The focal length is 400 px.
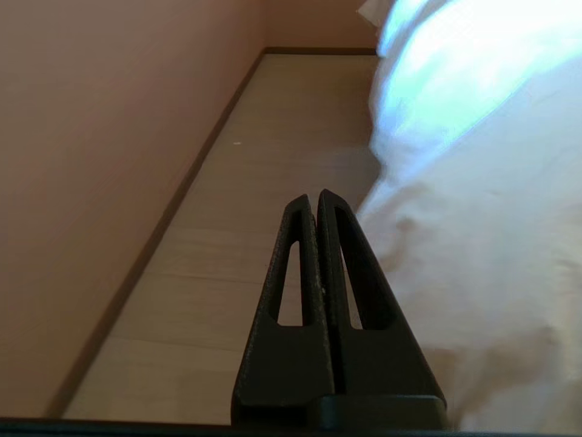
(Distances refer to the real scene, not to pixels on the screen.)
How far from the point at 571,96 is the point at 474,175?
12.2 cm

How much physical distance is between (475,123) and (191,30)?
1.109 m

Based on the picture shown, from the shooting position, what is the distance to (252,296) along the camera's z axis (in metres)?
0.967

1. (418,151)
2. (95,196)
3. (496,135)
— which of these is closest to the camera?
(496,135)

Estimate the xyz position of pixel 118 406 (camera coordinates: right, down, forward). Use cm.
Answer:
(-33.1, 36.2, 75.4)

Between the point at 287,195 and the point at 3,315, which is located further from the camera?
the point at 287,195

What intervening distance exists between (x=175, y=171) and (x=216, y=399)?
0.716m

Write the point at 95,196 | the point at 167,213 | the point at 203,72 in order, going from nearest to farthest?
the point at 95,196, the point at 167,213, the point at 203,72

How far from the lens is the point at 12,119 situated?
1.973 ft

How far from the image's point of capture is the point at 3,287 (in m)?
0.600

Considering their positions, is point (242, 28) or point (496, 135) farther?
point (242, 28)

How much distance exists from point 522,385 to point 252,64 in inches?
83.85

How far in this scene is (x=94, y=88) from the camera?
0.803m

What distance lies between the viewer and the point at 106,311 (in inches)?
34.61

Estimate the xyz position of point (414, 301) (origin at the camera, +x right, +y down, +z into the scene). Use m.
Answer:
(0.153, 0.101, 0.486)

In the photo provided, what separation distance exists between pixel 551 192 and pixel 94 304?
2.749 ft

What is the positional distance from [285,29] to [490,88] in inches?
87.25

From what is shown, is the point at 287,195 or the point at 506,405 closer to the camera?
the point at 506,405

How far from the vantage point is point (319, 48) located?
2.491m

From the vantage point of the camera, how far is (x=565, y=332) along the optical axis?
0.370 meters

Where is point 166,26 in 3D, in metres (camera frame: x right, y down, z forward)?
(-0.347, -0.540, 1.115)

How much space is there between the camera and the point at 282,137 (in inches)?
63.80

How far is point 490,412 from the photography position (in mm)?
442
